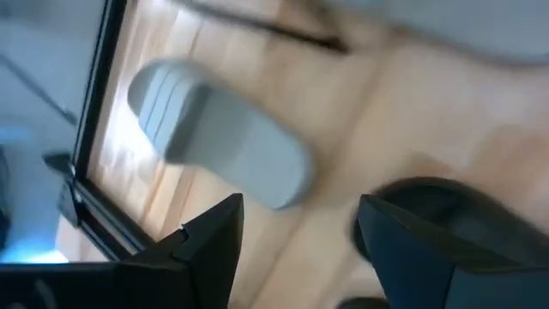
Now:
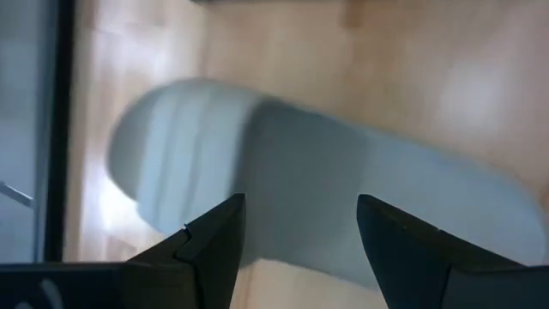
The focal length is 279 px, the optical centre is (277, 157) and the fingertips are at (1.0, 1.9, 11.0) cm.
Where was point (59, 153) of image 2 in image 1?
[103, 78]
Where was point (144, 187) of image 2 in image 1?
[142, 113]
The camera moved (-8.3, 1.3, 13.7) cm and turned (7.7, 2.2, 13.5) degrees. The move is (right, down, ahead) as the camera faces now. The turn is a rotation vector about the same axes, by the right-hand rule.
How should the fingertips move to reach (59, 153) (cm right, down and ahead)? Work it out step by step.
Match in image 1: (103, 78)
Lens distortion: small, but the parallax is too slight for a reliable depth
Depth by eye ~ 25.7 cm
Right of the camera ~ -20.3 cm
Down from the camera ~ -0.4 cm
From the fingertips = (right, down, depth) - fingertips = (-20.3, -0.4, 25.7) - (1.0, 1.9, 11.0) = (-21.3, -2.3, 14.7) cm
Would closing now pinch that exact spot? no
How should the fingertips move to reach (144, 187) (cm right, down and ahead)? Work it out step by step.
Match in image 1: (142, 113)
Lens distortion: small
With the camera's turn undone = (142, 113) rotated by (-7.7, -2.2, -13.5) degrees = (127, 184)
Parallax in x = 127 - 144 = -17 px
Pixels from centre = 127 - 277 = -150 px
Depth = (focal length * move right - pixels from centre * move ahead) / parallax = (279 * (-8.3) - (-150) * 13.7) / (-17) = (-2315.7 - (-2055)) / (-17) = -260.7 / (-17) = 15.3 cm
Right of the camera = (x - centre x) * depth / focal length = (144 - 277) * 15.3 / 279 = -7.3 cm
Down from the camera = (y - centre y) * depth / focal length = (187 - 157) * 15.3 / 279 = 1.6 cm
From the fingertips = (right, down, depth) - fingertips = (-7.3, 1.6, 15.3) - (1.0, 1.9, 11.0) = (-8.3, -0.3, 4.3) cm
Would closing now pinch that exact spot? no
